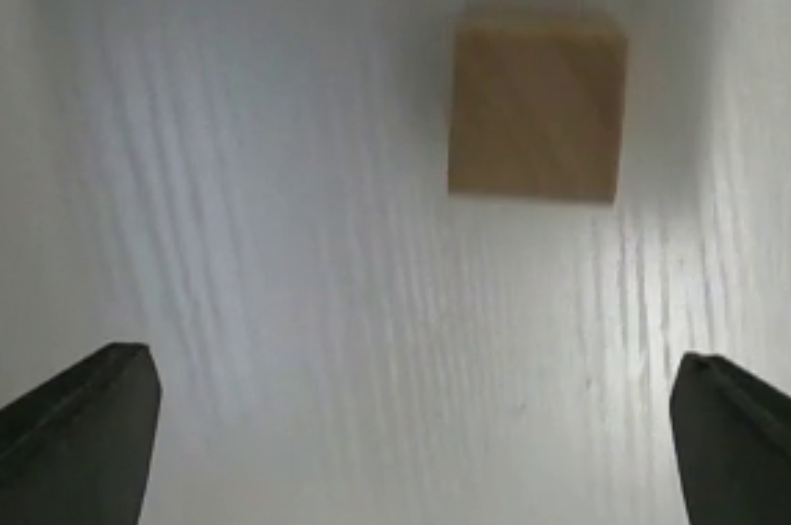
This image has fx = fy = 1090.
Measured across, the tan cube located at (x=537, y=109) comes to 2.9cm.
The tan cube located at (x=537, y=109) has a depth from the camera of 18.7cm.
